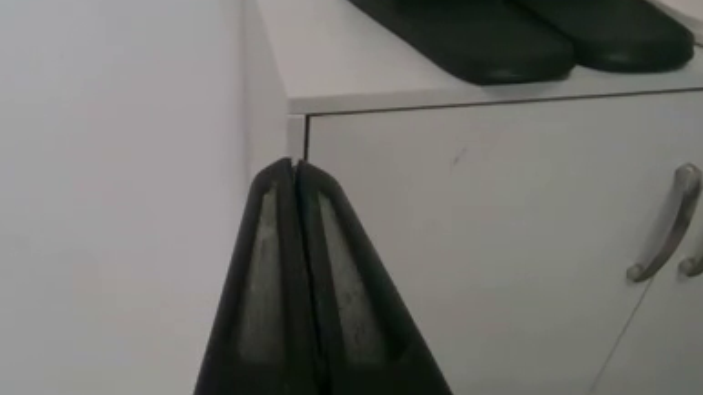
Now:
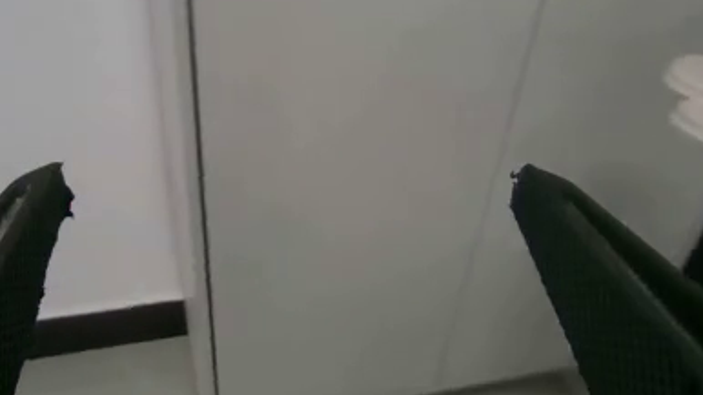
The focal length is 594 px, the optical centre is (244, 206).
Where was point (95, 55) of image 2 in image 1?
[197, 228]
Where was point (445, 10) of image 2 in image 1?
[538, 328]
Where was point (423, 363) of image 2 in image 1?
out of view
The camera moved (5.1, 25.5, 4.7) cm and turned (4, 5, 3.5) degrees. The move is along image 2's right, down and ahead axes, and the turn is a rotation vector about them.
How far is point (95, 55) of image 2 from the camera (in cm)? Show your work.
Same point in image 1: (197, 228)
Lens distortion: small
Without the rotation = (197, 228) rotated by (-4, -5, -3.5) degrees = (147, 275)
Parallax in y = 275 - 55 = 220 px
Pixels from centre = 275 - 206 = 69 px
Depth = (focal length * move down - pixels from centre * move ahead) / parallax = (594 * 25.5 - 69 * 4.7) / 220 = (15147 - 324.3) / 220 = 14822.7 / 220 = 67.4 cm
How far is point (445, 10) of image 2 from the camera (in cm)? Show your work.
Same point in image 1: (538, 328)
Lens distortion: small
Without the rotation = (538, 328) rotated by (-4, -5, -3.5) degrees = (488, 350)
Parallax in y = 350 - 10 = 340 px
Pixels from centre = 350 - 206 = 144 px
Depth = (focal length * move down - pixels from centre * move ahead) / parallax = (594 * 25.5 - 144 * 4.7) / 340 = (15147 - 676.8) / 340 = 14470.2 / 340 = 42.6 cm
